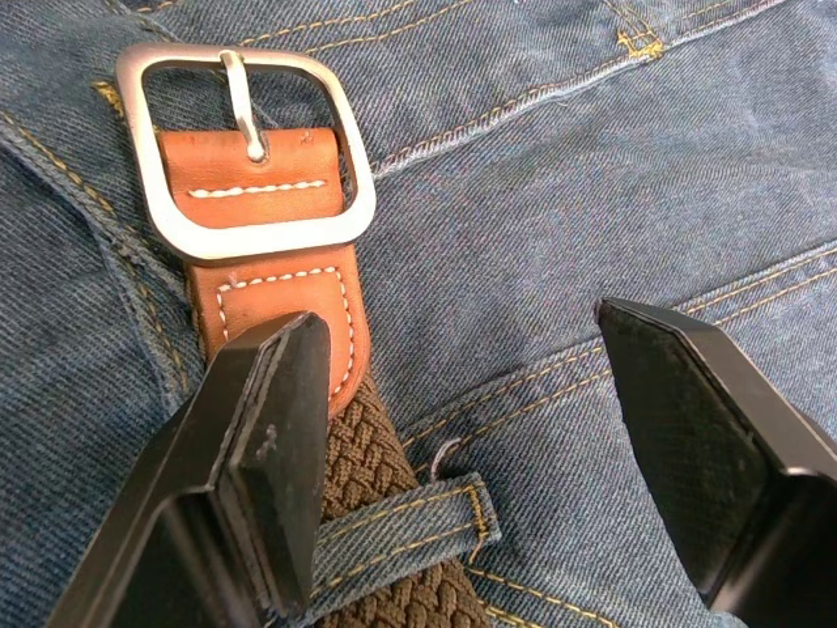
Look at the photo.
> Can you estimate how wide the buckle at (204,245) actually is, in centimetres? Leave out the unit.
4.5
